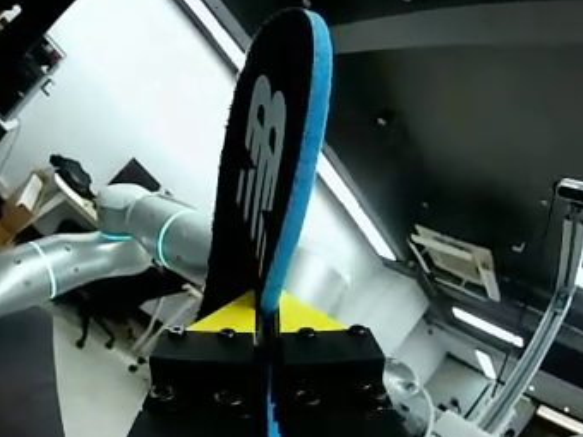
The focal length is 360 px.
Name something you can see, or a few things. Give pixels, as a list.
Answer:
- insole [271, 163]

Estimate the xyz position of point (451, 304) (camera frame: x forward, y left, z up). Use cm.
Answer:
(482.4, -230.9, -131.5)

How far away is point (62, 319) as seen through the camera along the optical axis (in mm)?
2195

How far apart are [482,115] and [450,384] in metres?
4.733

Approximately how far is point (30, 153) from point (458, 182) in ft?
13.268

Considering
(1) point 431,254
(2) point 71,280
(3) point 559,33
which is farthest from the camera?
(1) point 431,254

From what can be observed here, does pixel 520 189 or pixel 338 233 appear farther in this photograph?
pixel 338 233

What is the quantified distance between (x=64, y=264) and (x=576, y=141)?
9.716 feet

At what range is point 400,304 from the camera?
16.239 ft

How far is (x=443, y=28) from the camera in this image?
6.014ft

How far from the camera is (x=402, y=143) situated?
368.7 centimetres

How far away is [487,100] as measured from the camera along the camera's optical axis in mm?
2431

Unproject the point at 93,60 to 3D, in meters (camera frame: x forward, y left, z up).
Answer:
(2.463, 1.645, 1.251)

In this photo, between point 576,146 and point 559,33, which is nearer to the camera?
point 559,33

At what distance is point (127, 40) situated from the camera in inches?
101.23

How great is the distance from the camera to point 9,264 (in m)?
0.418

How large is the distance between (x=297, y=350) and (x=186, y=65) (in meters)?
3.305

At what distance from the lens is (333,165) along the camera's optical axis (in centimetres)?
362.7
